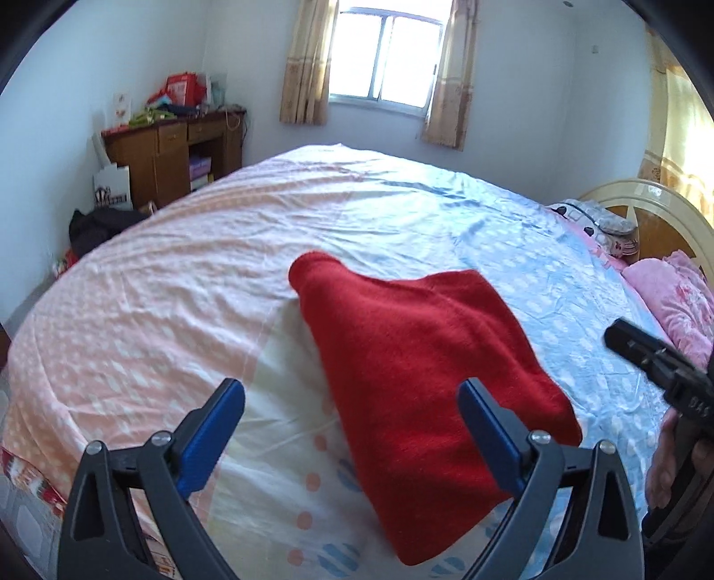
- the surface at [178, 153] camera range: 4.2ft
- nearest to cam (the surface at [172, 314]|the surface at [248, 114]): The surface at [172, 314]
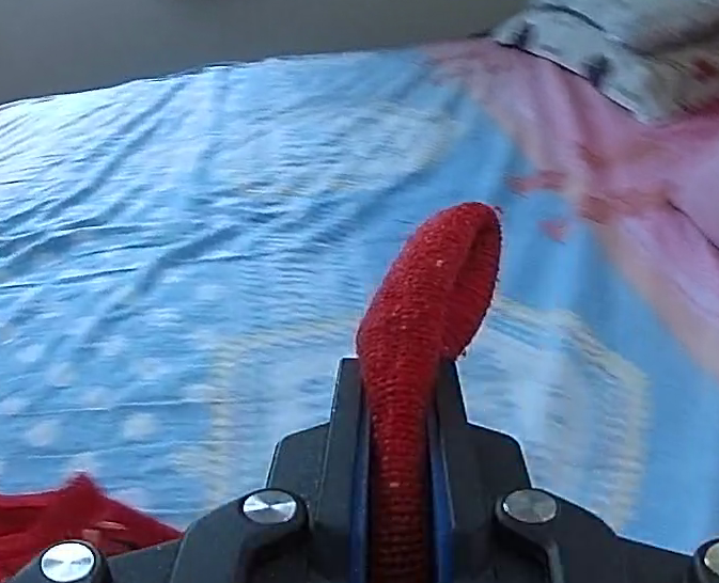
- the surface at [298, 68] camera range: 4.4ft
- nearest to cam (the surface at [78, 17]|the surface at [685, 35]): The surface at [685, 35]
